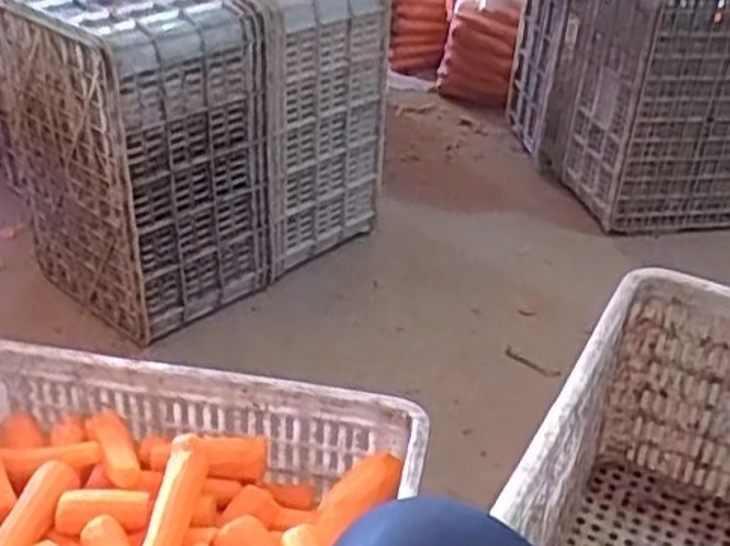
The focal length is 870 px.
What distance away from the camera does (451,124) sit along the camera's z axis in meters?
2.73

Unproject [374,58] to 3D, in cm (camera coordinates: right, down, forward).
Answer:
(1.8, -43.5, 175.9)

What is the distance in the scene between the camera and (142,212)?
1.38 meters

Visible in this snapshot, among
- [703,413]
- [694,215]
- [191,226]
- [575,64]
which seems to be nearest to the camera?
[703,413]

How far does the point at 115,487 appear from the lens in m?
0.87

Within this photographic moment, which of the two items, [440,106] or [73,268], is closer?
[73,268]

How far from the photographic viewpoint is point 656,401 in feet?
3.88

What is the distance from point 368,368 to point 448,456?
0.23 m

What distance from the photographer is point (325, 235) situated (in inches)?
70.29

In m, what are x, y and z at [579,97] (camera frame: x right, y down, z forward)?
(0.567, -0.463, 2.288)

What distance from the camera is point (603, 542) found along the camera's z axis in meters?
1.14

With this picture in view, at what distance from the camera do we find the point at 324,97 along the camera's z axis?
165.5cm

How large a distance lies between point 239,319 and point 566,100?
1.28m

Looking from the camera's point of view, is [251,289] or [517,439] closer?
[517,439]

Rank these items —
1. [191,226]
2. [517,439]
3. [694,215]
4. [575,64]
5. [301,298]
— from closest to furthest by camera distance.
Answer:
[517,439] < [191,226] < [301,298] < [694,215] < [575,64]

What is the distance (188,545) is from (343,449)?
0.20 metres

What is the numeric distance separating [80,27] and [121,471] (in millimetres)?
723

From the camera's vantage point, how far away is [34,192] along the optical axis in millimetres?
1565

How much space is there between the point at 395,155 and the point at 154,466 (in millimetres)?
1614

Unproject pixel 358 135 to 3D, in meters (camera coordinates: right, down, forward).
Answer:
(-0.012, -0.281, 1.779)

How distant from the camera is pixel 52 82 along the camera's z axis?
4.540 ft

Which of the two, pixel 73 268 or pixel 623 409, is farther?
pixel 73 268

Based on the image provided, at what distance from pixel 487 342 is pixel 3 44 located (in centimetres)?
95.8
